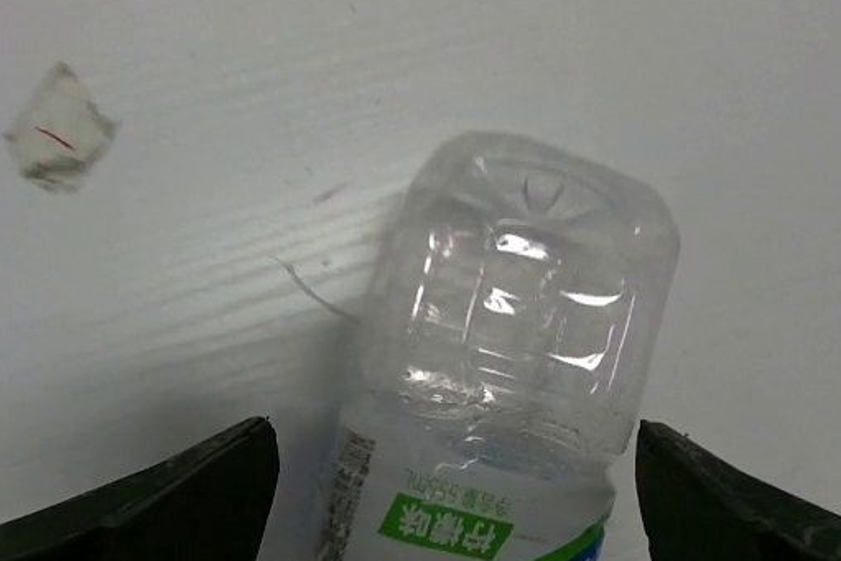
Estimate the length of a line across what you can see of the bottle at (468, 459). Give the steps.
True span ≈ 6.2 cm
Edge pixels: (342, 426), (612, 498)
Span in the image = √((612 − 342)² + (498 − 426)²) = 279 px
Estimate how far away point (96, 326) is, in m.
0.176
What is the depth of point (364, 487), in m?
0.135
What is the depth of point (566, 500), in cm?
13.9
